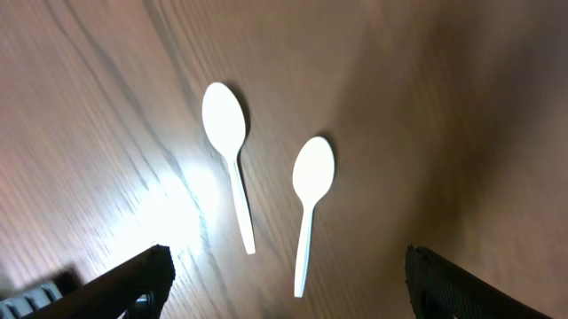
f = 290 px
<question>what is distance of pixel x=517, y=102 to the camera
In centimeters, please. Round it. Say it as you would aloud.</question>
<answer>Twenty-eight centimetres</answer>
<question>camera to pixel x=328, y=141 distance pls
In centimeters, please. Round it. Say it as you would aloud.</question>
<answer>Twenty-eight centimetres</answer>
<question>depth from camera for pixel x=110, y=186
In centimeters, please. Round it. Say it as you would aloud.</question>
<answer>Twenty-eight centimetres</answer>
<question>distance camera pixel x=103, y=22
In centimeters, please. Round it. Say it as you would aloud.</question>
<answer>Twenty-six centimetres</answer>
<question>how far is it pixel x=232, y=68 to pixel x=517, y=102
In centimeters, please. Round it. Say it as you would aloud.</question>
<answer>Twenty-eight centimetres</answer>
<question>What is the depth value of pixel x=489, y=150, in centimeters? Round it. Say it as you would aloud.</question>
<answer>Twenty-eight centimetres</answer>
